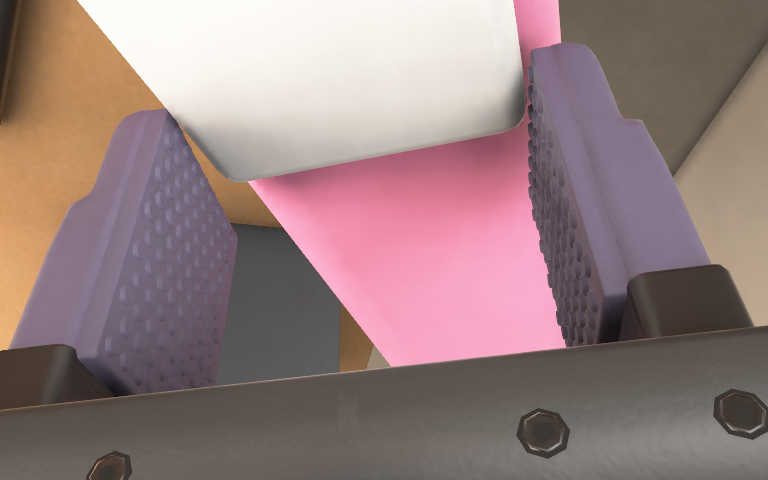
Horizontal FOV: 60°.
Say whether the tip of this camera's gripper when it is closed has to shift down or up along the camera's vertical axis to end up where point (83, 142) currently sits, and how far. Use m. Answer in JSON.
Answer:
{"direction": "up", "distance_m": 0.059}

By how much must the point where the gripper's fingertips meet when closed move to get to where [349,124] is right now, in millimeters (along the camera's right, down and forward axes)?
(-2, -4, -14)

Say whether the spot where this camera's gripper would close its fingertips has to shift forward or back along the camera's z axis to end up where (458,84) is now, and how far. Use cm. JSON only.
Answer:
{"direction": "back", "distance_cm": 2.2}

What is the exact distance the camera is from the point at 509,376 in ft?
0.216

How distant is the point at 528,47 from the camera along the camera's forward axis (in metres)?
0.121

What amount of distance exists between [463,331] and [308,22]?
0.143m

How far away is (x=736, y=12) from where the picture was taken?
1241 mm

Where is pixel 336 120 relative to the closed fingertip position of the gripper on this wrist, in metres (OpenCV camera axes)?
(-0.005, -0.004, -0.015)

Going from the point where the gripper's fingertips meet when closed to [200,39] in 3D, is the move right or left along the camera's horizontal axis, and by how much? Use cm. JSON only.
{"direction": "left", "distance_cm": 2.4}

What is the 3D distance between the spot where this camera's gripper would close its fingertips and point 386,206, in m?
0.028

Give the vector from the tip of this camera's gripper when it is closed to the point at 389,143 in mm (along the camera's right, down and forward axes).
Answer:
(5, -1, -9)

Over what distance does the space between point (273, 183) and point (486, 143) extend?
0.160 ft

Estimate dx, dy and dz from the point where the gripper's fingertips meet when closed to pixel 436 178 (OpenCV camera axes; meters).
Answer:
(0.016, 0.003, 0.017)

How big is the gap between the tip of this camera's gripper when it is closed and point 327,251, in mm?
51

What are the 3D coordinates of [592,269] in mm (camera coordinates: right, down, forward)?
(26, 4, 84)

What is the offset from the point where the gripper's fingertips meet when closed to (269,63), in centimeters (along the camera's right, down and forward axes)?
(-1.4, -1.1, -2.6)

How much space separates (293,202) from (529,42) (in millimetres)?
66

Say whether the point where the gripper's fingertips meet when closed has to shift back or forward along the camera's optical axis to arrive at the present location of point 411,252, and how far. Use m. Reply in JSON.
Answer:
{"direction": "forward", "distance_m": 0.045}

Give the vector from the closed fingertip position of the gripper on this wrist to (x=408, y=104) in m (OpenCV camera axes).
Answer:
(0.008, -0.006, -0.018)

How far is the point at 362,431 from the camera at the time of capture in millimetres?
65
